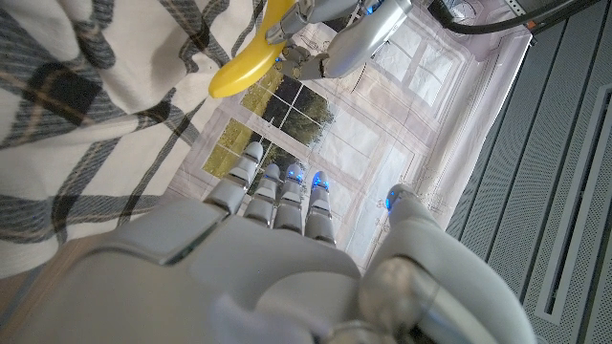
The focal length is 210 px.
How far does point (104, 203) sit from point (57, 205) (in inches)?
3.28

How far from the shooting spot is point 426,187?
2.349 feet

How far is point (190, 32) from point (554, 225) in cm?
162.8

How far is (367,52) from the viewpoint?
248 millimetres

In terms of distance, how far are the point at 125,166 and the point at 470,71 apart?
1049mm

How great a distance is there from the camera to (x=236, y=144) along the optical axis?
0.586m

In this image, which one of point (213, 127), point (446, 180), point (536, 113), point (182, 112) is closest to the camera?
point (182, 112)

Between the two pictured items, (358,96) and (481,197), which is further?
(481,197)

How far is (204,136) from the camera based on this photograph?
567 mm

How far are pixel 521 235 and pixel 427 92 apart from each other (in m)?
1.013

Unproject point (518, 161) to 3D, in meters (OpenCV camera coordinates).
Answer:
(1.303, -0.099, 1.331)

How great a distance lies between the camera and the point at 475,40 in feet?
2.573

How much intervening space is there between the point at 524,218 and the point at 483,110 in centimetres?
79.4

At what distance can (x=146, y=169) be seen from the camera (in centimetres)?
38.8

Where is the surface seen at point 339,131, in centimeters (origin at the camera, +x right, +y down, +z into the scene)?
(9.2, -13.6, 65.7)

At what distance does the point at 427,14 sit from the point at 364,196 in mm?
623

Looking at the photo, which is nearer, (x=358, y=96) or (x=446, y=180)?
(x=358, y=96)

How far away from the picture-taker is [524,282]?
3.460ft

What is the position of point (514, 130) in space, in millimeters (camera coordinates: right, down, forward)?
(1376, -303, 1432)

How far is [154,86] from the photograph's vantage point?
0.253m

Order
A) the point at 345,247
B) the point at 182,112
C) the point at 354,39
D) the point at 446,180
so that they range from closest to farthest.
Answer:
the point at 354,39 < the point at 182,112 < the point at 345,247 < the point at 446,180

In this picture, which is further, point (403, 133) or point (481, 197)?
point (481, 197)

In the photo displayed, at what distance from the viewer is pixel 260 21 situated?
21.52 inches
